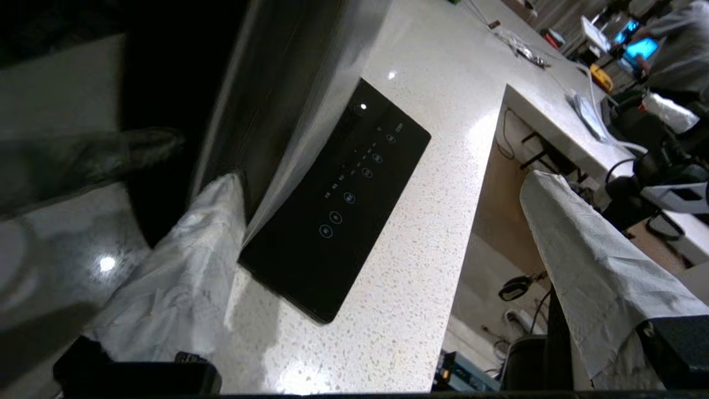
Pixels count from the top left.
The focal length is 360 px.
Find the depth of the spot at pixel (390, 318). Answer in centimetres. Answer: The spot at pixel (390, 318) sits about 29.5 cm away.
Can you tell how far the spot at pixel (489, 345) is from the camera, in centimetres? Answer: That's 150.9 cm.
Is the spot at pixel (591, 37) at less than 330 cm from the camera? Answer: Yes.
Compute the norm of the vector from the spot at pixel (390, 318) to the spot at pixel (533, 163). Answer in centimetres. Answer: Estimated: 244.6 cm.
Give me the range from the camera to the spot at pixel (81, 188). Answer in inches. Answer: Estimated at 8.9 in.
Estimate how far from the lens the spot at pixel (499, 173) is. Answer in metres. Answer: Somewhere near 2.267 m.
